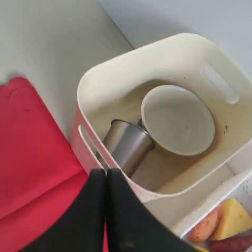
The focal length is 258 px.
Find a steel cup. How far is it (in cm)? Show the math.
Pixel: (127, 144)
Endpoints: (108, 130), (144, 158)
Apparent span = sqrt((144 - 108)^2 + (158 - 130)^2) = 46 px
Actual span: about 6.6 cm
Depth = focal length * actual span / apparent span = 258 * 6.6 / 46 = 37.0 cm
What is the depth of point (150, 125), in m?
0.46
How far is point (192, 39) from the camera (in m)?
0.38
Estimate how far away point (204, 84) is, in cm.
42.4
